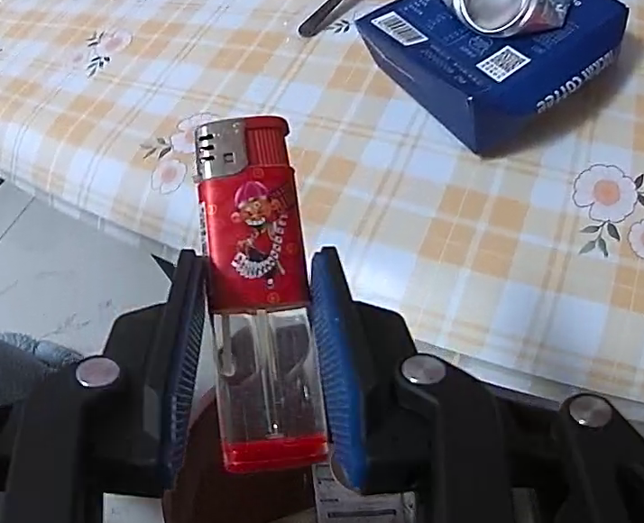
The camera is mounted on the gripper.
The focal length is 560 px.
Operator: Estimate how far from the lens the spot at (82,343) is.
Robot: 0.891 metres.
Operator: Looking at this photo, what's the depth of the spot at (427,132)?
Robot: 0.337 metres.
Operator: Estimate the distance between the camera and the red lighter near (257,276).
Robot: 0.125 metres.
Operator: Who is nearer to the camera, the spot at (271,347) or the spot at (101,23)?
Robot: The spot at (271,347).
